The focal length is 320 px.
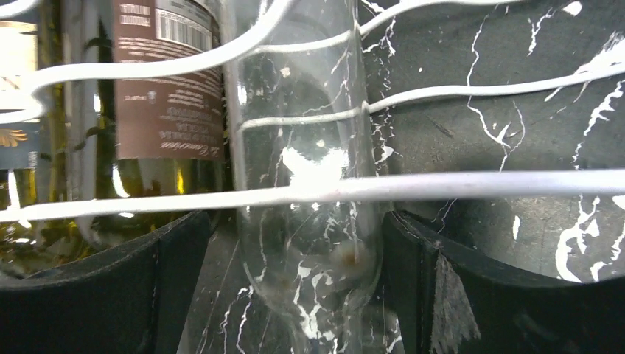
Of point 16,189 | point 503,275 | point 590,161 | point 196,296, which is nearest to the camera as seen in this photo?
point 503,275

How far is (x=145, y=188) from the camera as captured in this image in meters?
0.140

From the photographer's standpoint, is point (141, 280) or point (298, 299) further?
point (298, 299)

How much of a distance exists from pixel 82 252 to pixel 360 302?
17.1 cm

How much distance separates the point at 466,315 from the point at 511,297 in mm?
19

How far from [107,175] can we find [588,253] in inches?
8.15

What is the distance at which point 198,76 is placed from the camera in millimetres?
155

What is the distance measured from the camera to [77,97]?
0.143 meters

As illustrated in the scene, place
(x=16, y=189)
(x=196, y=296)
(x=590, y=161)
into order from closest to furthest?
(x=590, y=161) < (x=16, y=189) < (x=196, y=296)

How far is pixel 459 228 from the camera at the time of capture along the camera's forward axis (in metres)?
0.150

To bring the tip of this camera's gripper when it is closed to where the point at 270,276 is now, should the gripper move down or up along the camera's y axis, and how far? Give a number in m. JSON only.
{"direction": "down", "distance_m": 0.028}

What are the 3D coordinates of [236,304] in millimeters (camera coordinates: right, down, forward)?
(-48, 79, 202)

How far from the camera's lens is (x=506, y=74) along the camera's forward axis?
14.3cm

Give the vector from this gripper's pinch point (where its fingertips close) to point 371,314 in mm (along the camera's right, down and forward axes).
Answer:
(38, 53, 17)

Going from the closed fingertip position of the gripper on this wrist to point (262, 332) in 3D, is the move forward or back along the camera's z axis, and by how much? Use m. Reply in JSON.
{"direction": "forward", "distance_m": 0.045}

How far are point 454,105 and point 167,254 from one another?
0.138 meters

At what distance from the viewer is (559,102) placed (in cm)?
13.5

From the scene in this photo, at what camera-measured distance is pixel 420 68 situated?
15.8 centimetres

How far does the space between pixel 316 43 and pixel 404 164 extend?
72 mm

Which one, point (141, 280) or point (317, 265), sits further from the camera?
point (317, 265)

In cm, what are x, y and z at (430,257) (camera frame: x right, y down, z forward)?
(3.5, 2.3, 9.4)

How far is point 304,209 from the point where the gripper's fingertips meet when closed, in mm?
9

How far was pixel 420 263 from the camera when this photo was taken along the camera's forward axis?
102 millimetres

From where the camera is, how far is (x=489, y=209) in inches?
5.69

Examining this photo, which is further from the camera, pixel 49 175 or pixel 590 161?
pixel 49 175

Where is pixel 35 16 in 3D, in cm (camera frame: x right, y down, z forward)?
(-15.6, -9.2, 17.8)

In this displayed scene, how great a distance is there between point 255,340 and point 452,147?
0.159 m
